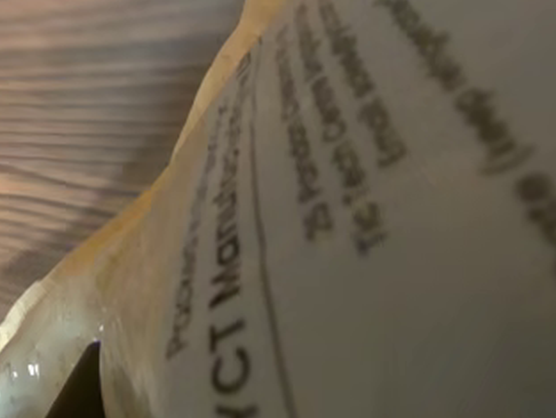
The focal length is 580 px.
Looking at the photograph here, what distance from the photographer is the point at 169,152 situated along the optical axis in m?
0.217

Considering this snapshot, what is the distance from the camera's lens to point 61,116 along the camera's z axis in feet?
0.704

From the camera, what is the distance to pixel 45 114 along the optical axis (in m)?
0.214

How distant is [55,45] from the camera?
20.7 cm

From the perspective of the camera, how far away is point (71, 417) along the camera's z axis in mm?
68

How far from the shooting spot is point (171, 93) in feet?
0.694

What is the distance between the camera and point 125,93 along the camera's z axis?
212mm

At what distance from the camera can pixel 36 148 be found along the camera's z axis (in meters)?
0.218

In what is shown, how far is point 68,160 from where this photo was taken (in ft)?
0.721
